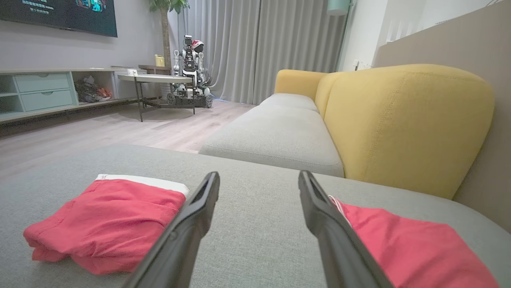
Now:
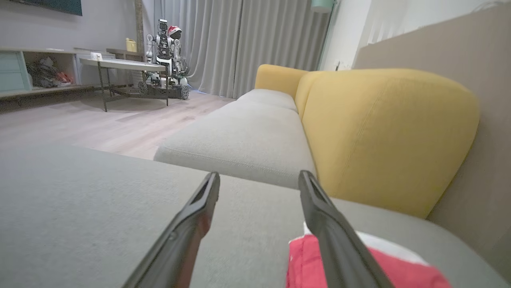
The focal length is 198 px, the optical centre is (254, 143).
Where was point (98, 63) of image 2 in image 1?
[134, 78]
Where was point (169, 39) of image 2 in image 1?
[193, 53]
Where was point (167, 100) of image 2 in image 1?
[194, 109]
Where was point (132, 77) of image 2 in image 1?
[161, 89]
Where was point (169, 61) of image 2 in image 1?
[194, 72]
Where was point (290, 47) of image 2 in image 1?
[307, 51]
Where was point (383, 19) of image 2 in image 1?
[401, 18]
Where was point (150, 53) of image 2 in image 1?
[177, 66]
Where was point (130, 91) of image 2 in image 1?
[160, 102]
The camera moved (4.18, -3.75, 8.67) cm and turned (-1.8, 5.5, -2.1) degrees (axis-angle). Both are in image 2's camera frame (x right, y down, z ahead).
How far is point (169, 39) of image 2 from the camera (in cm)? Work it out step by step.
Match in image 1: (193, 53)
Lens distortion: small
With the camera's turn undone = (193, 53) rotated by (1.8, -5.5, 2.1) degrees = (174, 39)
Parallax in x = 174 - 169 = 5 px, too small to triangulate
Depth ≈ 248.3 cm
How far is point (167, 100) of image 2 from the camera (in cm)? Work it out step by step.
Match in image 1: (194, 109)
Lens distortion: small
With the camera's turn undone = (194, 109) rotated by (1.8, -5.5, 2.1) degrees = (174, 99)
Parallax in x = 174 - 167 = 7 px, too small to triangulate
Depth ≈ 255.3 cm
